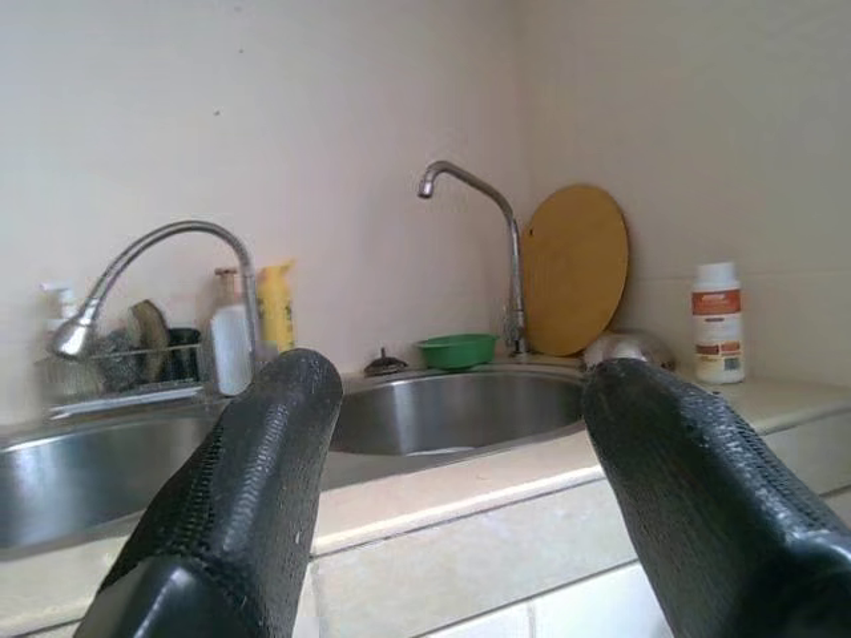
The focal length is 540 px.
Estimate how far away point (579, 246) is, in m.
0.887
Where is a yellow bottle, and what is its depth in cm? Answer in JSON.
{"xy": [273, 289], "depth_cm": 84.3}
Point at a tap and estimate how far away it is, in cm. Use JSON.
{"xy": [515, 319], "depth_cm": 95.1}
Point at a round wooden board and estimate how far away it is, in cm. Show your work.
Position in the image: (575, 242)
Edge pixels: (571, 187), (580, 350)
Apparent span = √((580 − 571)² + (350 − 187)²) = 163 px
True span ≈ 27.8 cm
Distance from the camera = focal length × true span / apparent span = 540 × 27.8 / 163 = 92.1 cm
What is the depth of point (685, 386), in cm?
8.0
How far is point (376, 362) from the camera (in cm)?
91.5
